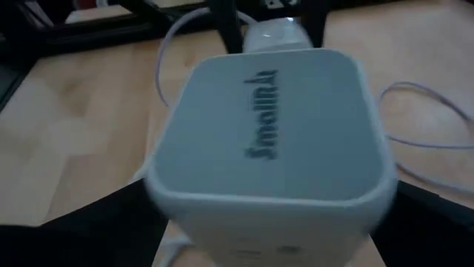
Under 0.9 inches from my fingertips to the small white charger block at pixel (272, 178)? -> no
